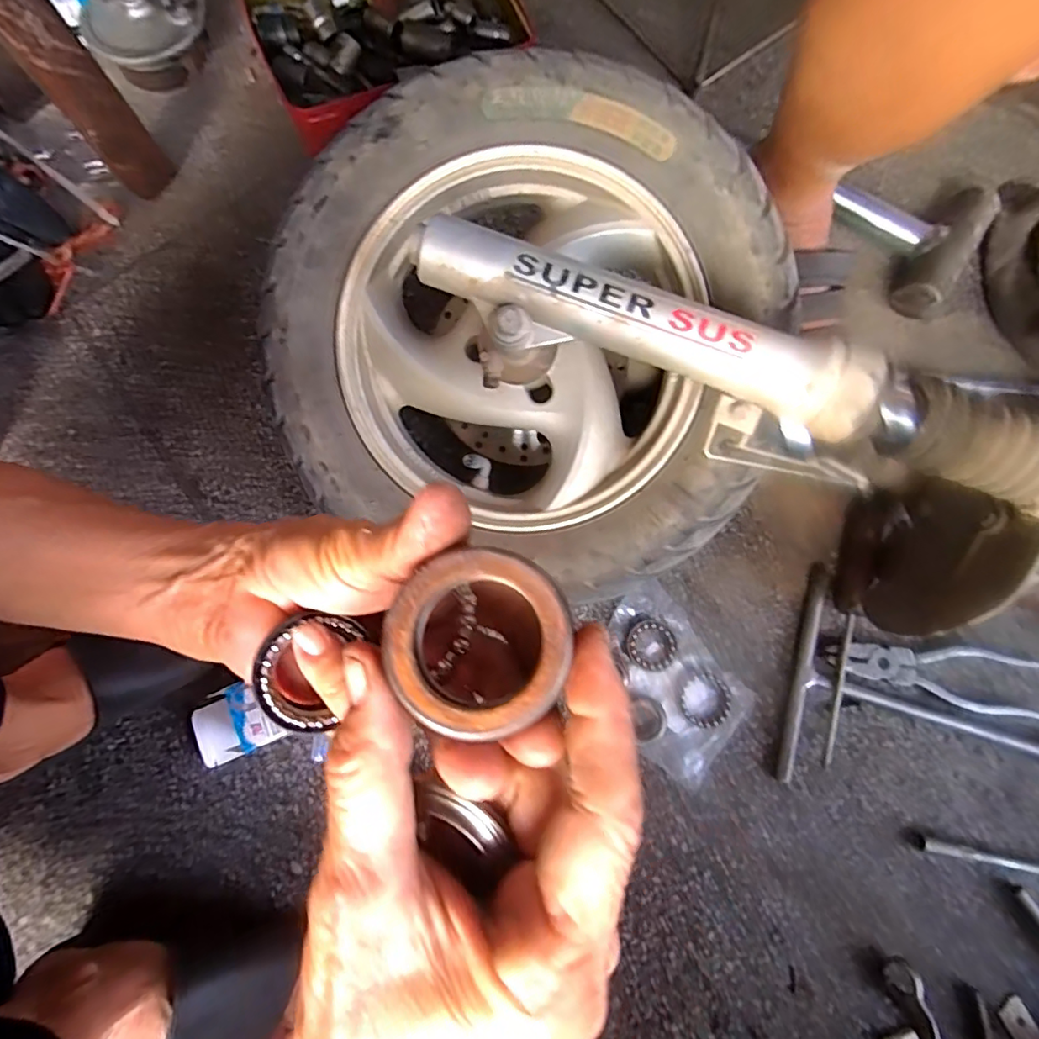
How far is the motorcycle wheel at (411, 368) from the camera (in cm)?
38.7
